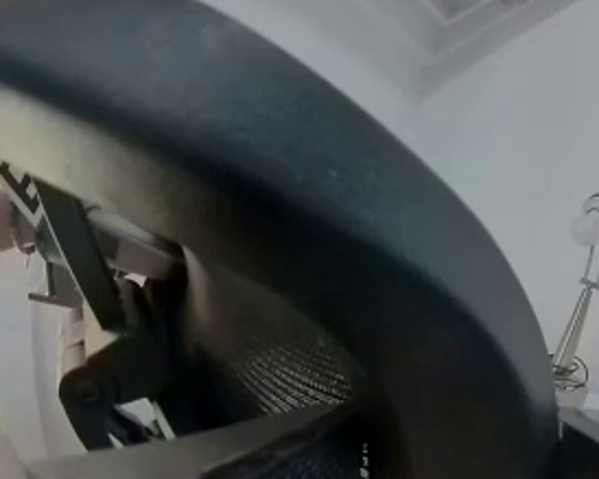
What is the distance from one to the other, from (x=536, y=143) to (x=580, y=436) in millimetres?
909

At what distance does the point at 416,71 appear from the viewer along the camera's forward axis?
43.57 inches

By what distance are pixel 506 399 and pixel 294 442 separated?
0.048 m

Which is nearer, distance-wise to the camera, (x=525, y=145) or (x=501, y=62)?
(x=525, y=145)

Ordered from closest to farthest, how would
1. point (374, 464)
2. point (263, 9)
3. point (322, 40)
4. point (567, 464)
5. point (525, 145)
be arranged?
point (567, 464)
point (374, 464)
point (525, 145)
point (263, 9)
point (322, 40)

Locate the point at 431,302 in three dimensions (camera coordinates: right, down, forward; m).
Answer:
(0.021, 0.011, 0.052)

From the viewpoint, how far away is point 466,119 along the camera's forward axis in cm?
91.8

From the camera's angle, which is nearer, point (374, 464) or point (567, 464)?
point (567, 464)

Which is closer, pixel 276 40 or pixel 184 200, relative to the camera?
pixel 184 200

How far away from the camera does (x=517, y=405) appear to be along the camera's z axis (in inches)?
2.03

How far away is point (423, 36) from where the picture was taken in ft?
3.516

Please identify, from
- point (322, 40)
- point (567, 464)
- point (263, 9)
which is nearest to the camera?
point (567, 464)

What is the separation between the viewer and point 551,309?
1.972 ft

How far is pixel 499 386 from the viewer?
0.170ft

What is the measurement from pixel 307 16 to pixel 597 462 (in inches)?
42.18

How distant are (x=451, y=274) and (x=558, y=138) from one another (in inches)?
35.50

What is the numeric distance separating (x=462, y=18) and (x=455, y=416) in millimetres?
1402

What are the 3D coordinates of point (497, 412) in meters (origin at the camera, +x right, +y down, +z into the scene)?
(0.037, 0.036, 0.053)

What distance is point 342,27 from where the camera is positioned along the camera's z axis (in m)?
0.934

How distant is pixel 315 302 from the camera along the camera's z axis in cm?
6.1

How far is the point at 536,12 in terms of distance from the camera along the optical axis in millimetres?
758

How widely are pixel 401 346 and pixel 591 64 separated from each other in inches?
40.39

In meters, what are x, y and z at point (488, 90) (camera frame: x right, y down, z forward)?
(0.544, -0.487, 0.867)
